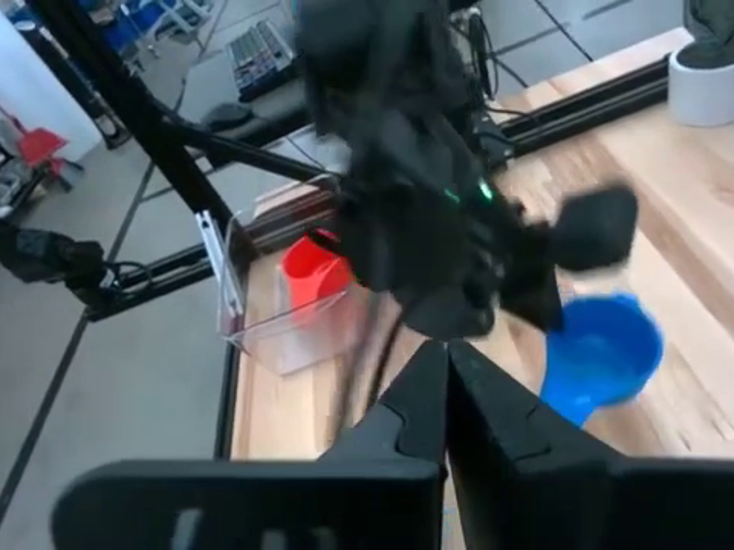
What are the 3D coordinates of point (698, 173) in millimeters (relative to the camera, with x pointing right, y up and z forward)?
(388, 119, 550)

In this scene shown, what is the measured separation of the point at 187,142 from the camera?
2.125 ft

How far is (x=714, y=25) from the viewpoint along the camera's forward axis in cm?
53.7

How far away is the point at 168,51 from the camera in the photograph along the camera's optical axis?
167.29 inches

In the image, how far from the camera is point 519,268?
1.037 ft

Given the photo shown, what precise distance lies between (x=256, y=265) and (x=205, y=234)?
92mm

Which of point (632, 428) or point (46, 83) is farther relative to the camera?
point (46, 83)

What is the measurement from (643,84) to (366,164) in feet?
2.15

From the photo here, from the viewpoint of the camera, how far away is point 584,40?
2.63 m

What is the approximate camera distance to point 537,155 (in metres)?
0.69

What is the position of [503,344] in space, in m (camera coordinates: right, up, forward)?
(0.141, -0.071, 0.497)

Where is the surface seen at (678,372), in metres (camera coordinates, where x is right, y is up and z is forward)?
(0.269, -0.084, 0.406)

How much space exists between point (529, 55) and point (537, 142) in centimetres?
239.1

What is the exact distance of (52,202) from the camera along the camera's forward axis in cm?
408.0

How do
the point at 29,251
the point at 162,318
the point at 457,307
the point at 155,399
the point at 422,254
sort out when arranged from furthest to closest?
the point at 162,318
the point at 155,399
the point at 29,251
the point at 457,307
the point at 422,254

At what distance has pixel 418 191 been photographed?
0.713 feet

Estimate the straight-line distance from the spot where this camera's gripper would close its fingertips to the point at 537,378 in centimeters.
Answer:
38.4

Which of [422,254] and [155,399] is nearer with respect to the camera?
[422,254]

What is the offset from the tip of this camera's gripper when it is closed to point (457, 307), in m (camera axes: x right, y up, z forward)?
(0.034, 0.001, 0.163)

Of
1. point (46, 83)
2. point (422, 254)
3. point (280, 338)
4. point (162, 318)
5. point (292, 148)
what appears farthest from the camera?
point (46, 83)

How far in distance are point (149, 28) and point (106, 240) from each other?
89.16 inches

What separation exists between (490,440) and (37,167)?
484.6 cm

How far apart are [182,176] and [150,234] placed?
2625 mm

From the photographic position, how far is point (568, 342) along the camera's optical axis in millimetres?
364

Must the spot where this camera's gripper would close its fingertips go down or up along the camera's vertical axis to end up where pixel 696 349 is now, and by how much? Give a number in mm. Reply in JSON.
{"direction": "down", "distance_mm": 46}

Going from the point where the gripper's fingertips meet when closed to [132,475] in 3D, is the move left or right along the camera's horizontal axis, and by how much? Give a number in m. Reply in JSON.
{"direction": "left", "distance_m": 0.033}

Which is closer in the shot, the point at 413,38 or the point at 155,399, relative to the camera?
the point at 413,38
